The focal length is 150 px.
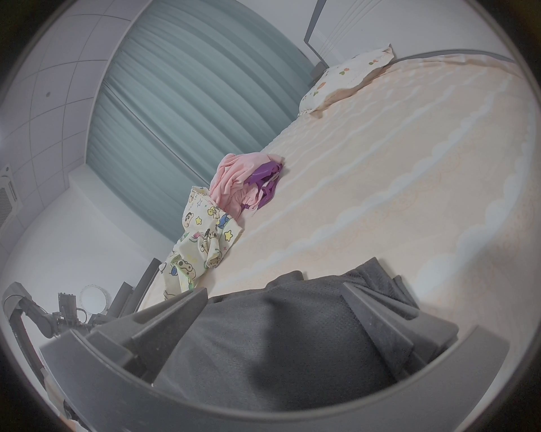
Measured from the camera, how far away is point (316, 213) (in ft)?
0.519

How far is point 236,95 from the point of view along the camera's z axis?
1.131 meters

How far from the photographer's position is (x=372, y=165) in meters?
0.136

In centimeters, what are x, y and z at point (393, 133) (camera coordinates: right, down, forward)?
(15.7, -10.6, 13.6)

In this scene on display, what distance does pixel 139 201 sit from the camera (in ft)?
6.370

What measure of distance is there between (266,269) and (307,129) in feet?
1.590

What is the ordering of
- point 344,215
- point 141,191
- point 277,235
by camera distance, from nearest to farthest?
1. point 344,215
2. point 277,235
3. point 141,191

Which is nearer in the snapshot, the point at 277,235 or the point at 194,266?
the point at 277,235

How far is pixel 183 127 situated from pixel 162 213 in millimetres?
1429

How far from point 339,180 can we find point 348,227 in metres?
0.072

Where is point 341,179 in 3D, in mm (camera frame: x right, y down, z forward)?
(85, -44, 162)

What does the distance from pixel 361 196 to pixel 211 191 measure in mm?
363

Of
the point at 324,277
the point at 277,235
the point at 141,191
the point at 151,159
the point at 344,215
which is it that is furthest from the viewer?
the point at 141,191

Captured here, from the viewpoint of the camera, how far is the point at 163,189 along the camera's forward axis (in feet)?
5.902

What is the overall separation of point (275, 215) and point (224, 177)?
0.175 metres

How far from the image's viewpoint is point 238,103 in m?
1.184

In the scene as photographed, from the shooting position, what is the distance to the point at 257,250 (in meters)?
0.196

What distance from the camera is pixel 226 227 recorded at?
0.285 meters

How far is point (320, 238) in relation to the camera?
0.131 meters

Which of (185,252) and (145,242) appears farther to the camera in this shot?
(145,242)

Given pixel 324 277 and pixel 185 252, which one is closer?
pixel 324 277

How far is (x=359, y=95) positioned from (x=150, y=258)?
317.7cm

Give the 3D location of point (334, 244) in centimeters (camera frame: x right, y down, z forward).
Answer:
(5.4, 2.4, 11.6)
